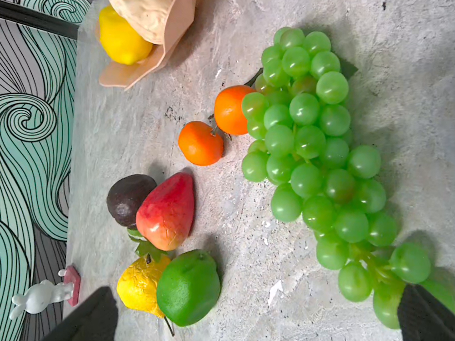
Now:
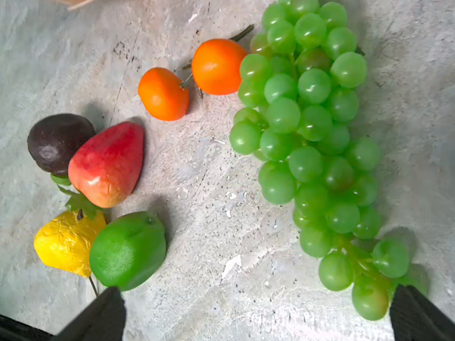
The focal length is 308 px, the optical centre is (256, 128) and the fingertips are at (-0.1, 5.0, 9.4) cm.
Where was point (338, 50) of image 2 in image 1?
[322, 72]
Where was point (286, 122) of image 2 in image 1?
[281, 145]
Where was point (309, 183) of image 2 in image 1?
[311, 198]
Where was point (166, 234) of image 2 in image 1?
[218, 269]
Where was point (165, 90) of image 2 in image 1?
[198, 139]
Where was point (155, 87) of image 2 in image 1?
[190, 138]
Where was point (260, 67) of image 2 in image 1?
[259, 103]
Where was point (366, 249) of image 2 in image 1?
[385, 257]
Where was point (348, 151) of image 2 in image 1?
[348, 162]
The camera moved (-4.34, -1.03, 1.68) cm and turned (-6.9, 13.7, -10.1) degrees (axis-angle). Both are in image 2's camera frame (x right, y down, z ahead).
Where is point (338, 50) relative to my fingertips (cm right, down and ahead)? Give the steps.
Match in image 1: (322, 72)
Lens distortion: small
With the camera's turn undone = (322, 72) rotated by (6.9, -13.7, 10.1) degrees = (260, 41)
Disparity in x = 260 - 338 = -78 px
Pixels from centre = 260 - 256 = 4 px
Depth = (focal length * move right - pixels from centre * move ahead) / disparity = (308 * (-4.34) - 4 * 1.68) / (-78) = (-1336.72 - 6.72) / (-78) = -1343.44 / (-78) = 17.2 cm
Right of the camera ~ 4.6 cm
Down from the camera ~ -4.1 cm
From the fingertips = (right, down, depth) - fingertips = (4.6, -4.1, 17.2) - (-0.1, 5.0, 9.4) = (4.7, -9.1, 7.8) cm
Would closing now pinch that exact spot? no
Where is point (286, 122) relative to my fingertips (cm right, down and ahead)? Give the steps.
Match in image 1: (281, 145)
Lens distortion: small
With the camera's turn undone = (281, 145) rotated by (6.9, -13.7, 10.1) degrees = (207, 105)
Disparity in x = 207 - 286 = -79 px
Pixels from centre = 207 - 256 = -49 px
Depth = (focal length * move right - pixels from centre * move ahead) / disparity = (308 * (-4.34) - (-49) * 1.68) / (-79) = (-1336.72 - (-82.32)) / (-79) = -1254.4 / (-79) = 15.9 cm
Right of the camera = (x - centre x) * depth / focal length = (286 - 256) * 15.9 / 308 = 1.5 cm
Down from the camera = (y - centre y) * depth / focal length = (122 - 128) * 15.9 / 308 = -0.3 cm
From the fingertips = (right, down, depth) - fingertips = (1.5, -0.3, 15.9) - (-0.1, 5.0, 9.4) = (1.6, -5.3, 6.5) cm
Would closing now pinch that exact spot? no
